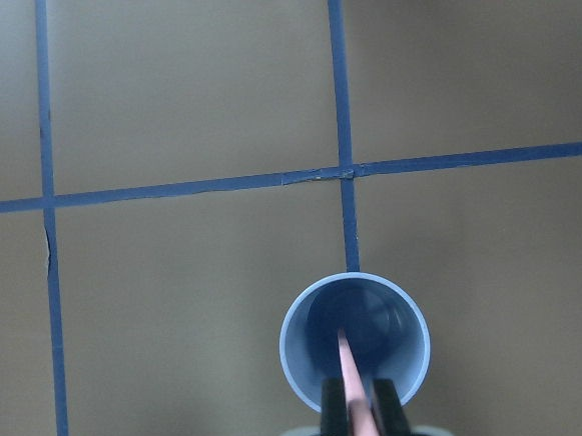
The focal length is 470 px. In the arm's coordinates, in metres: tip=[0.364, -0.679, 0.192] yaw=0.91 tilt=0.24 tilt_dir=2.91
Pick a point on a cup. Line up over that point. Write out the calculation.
Cup: at (382, 320)
Spot straight below the gripper: (356, 407)
Offset right in the image ≈ 0.012 m
Offset up in the image ≈ 0.017 m
Image right, in the arm's axes = (cos(yaw), sin(yaw)) = (cos(0.91), sin(0.91)) = (0.614, 0.790)
Image up, in the arm's axes = (-sin(yaw), cos(yaw)) = (-0.790, 0.614)
Move = offset right × image right + offset up × image up = 0.012 × (0.614, 0.790) + 0.017 × (-0.790, 0.614) = (-0.006, 0.020) m
Goal = tip + move = (0.364, -0.679) + (-0.006, 0.020) = (0.358, -0.659) m
Distance to move = √((-0.006)² + 0.020²) = 0.021 m
Lined up before the move (within 0.02 m)? 0.021 ≥ 0.02, so no
